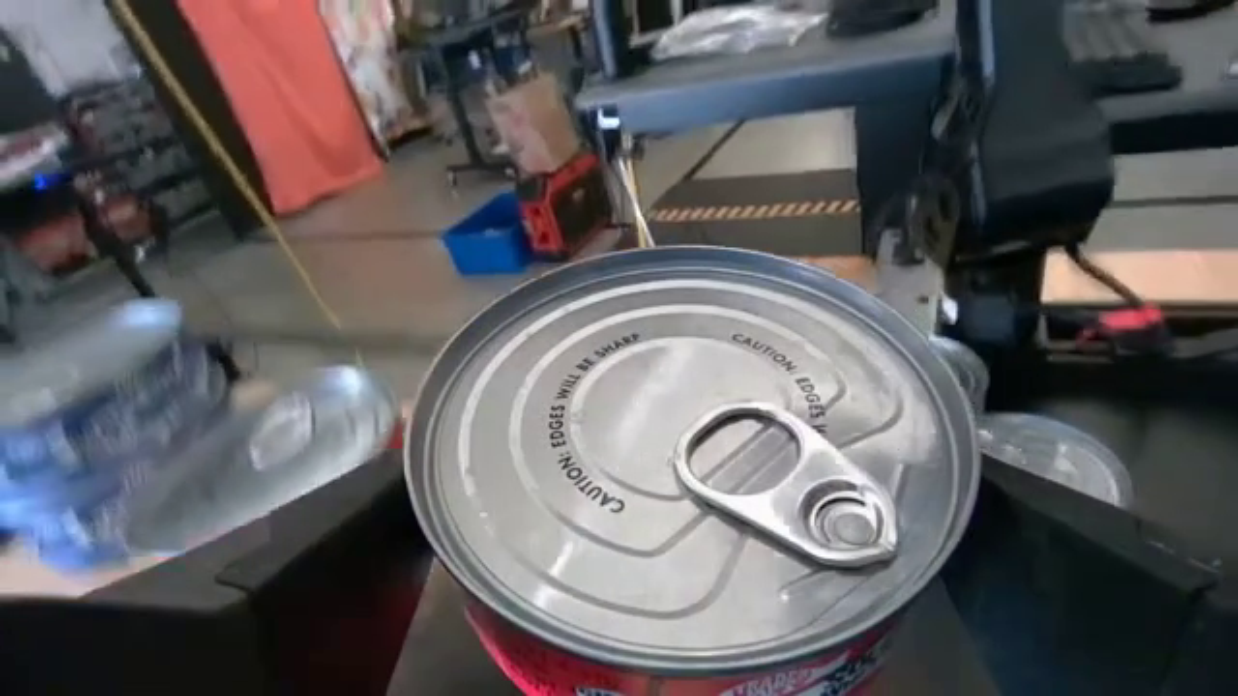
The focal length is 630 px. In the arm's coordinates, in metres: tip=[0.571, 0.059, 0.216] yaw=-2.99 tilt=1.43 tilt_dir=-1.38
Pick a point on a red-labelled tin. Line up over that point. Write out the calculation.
Red-labelled tin: pixel (691, 455)
Where the gripper would land: (682, 462)
Gap right in the image: about 0.002 m
Gap up in the image: about -0.011 m
Image right, in the arm's axes = (cos(yaw), sin(yaw)) = (cos(-2.99), sin(-2.99)) = (-0.989, -0.151)
Image up, in the arm's axes = (-sin(yaw), cos(yaw)) = (0.151, -0.989)
Move = gap right * image right + gap up * image up = 0.002 * (-0.989, -0.151) + (-0.011) * (0.151, -0.989) = (-0.004, 0.011) m
Goal = tip + move = (0.571, 0.059) + (-0.004, 0.011) = (0.567, 0.070) m
Length of the move = sqrt((-0.004)^2 + 0.011^2) = 0.012 m
Lined up to begin with (within 0.02 m)? 0.012 < 0.02, so yes
